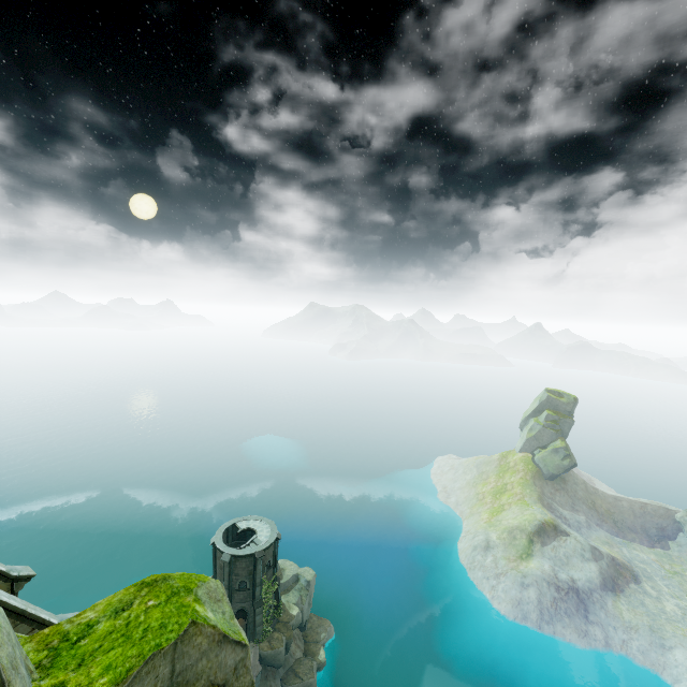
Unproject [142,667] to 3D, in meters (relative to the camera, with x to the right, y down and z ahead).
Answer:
(-1.96, 3.14, 3.34)

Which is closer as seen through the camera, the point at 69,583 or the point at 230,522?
the point at 230,522

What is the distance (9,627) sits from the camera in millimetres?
2824

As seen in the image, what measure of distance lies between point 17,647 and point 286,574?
51.3m

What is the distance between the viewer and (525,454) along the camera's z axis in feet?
240

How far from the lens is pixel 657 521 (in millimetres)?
63281

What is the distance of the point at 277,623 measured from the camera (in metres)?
39.1

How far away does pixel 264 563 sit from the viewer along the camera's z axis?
37.2 m

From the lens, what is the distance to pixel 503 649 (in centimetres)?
4425

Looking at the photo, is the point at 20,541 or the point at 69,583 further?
the point at 20,541

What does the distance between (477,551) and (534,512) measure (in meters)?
12.3

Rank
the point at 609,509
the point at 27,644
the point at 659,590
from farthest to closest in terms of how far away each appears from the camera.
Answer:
1. the point at 609,509
2. the point at 659,590
3. the point at 27,644

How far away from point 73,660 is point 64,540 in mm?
95030

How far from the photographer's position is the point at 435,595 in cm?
5475

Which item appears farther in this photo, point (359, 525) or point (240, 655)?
point (359, 525)

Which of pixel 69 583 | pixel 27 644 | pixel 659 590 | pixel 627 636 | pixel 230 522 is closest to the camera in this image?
pixel 27 644

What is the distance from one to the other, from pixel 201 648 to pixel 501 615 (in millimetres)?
60205

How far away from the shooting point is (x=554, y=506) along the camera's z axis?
210 ft

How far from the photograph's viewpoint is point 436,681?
144ft

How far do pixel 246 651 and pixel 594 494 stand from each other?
282ft

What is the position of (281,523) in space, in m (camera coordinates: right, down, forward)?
(-14.29, 41.61, 79.50)

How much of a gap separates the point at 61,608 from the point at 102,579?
8479 millimetres

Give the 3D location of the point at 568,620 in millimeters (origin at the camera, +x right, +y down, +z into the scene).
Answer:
(29768, 36730, 45469)
